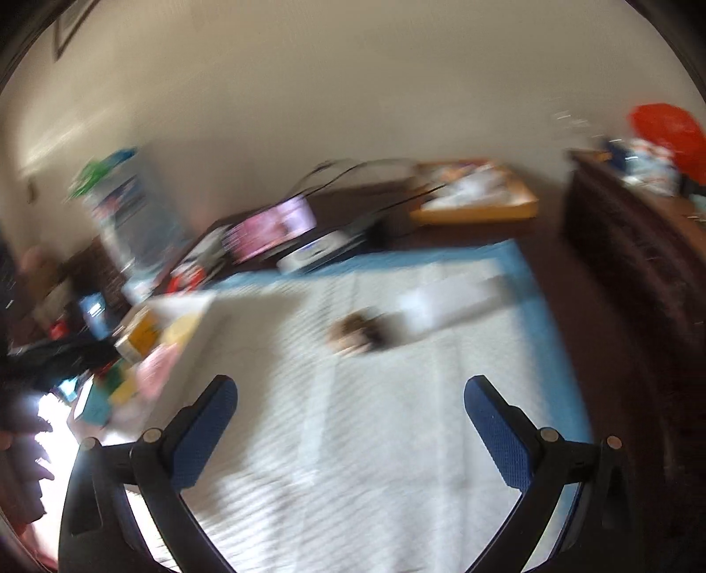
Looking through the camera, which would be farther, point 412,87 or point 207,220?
point 207,220

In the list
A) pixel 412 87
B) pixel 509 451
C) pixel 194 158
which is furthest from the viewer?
pixel 194 158

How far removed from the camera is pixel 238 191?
0.761 metres

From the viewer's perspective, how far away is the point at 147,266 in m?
0.716

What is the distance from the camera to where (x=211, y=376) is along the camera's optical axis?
0.294 metres

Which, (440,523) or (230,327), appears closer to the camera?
(440,523)

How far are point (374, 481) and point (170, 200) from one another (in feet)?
3.438

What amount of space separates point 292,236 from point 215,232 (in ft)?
0.762

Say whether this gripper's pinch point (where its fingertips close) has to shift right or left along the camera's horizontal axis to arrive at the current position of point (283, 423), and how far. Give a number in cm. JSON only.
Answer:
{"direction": "left", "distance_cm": 6.4}

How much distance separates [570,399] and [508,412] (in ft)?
0.570

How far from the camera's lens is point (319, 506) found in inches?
6.46

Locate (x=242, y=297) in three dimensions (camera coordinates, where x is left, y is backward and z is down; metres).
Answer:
(0.169, -0.404, -0.001)

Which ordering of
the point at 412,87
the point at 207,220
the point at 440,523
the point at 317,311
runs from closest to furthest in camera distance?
the point at 440,523
the point at 317,311
the point at 412,87
the point at 207,220

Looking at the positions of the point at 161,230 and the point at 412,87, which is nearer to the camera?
the point at 412,87

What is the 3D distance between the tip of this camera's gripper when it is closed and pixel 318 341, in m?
0.174

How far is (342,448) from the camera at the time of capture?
20.1 cm

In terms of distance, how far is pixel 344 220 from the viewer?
1.715 feet

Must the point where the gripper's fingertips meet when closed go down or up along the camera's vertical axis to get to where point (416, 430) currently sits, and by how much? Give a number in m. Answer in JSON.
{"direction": "down", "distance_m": 0.071}

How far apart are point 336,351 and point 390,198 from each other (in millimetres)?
408

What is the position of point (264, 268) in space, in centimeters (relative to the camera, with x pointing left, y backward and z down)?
(14.7, -45.0, -5.1)

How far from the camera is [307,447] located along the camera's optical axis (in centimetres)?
20.7

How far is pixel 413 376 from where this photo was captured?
0.238 meters

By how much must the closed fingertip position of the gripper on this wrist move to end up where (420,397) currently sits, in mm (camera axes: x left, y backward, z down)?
(-60, -91, 50)

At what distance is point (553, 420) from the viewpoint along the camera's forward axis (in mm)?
162

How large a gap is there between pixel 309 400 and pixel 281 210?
356 mm

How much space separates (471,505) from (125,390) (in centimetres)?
40.1

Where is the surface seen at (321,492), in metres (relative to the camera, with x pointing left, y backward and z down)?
(0.023, -0.174, 0.152)
